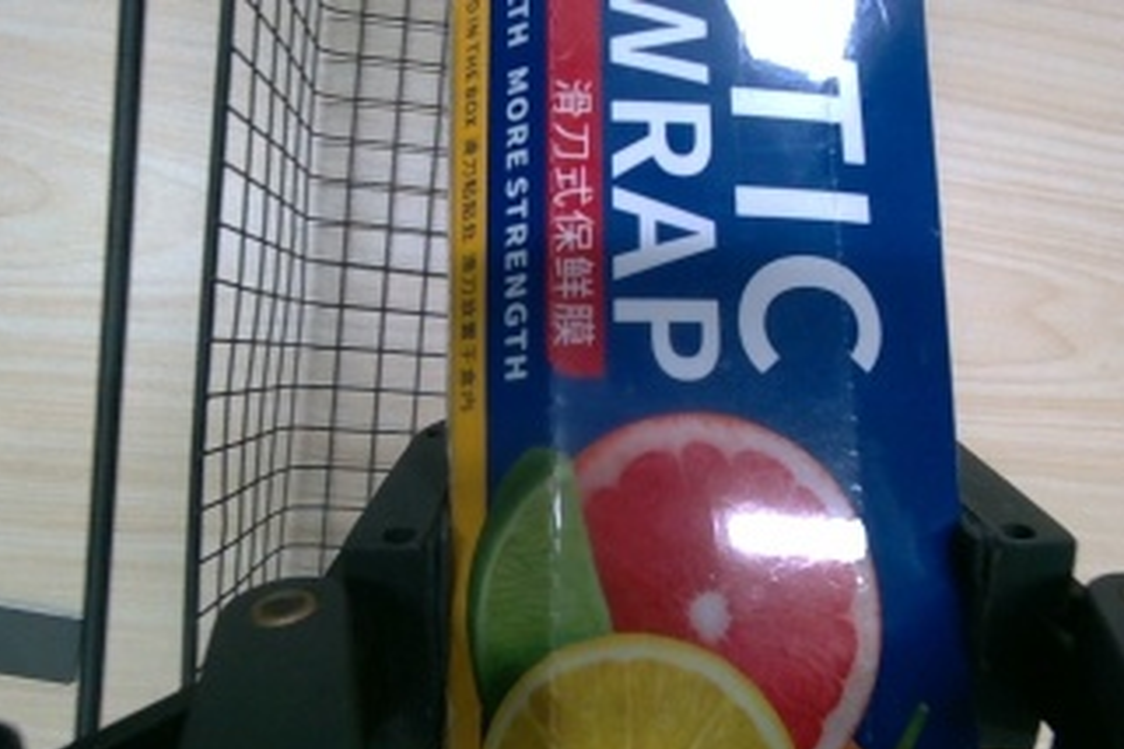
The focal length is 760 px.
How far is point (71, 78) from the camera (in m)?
0.23
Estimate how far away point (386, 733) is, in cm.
7.7
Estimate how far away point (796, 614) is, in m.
0.07
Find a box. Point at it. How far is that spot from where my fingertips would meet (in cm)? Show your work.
Where the fingertips would meet: pixel (667, 470), depth ≈ 11.4 cm
Box: pixel (709, 680), depth ≈ 7.2 cm
Ahead = object depth - fingertip depth = 7.2 - 11.4 = -4.2 cm
Right of the fingertips ≈ 0.0 cm
Down from the fingertips ≈ 1.7 cm
Distance = sqrt(ahead^2 + right^2 + down^2) = sqrt((-4.2)^2 + 0.0^2 + 1.7^2) = 4.5 cm
